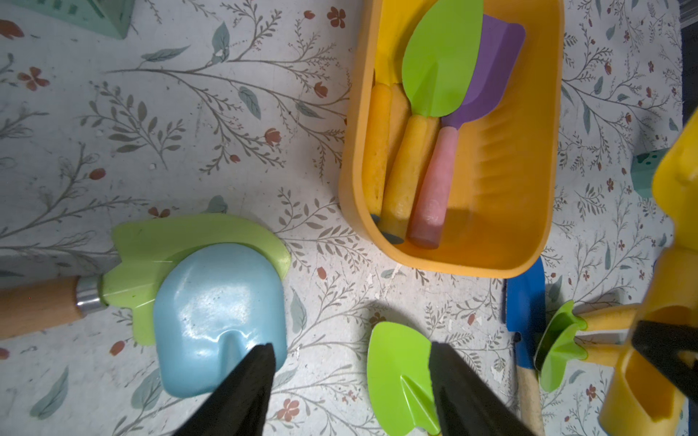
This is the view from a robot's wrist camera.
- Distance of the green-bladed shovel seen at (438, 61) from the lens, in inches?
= 8
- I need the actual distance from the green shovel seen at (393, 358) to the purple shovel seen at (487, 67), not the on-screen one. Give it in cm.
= 25
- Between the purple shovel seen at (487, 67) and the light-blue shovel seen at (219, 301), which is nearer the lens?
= light-blue shovel
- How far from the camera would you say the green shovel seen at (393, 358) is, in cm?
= 20
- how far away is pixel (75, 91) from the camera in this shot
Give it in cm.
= 14
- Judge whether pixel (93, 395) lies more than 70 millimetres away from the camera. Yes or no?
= Yes
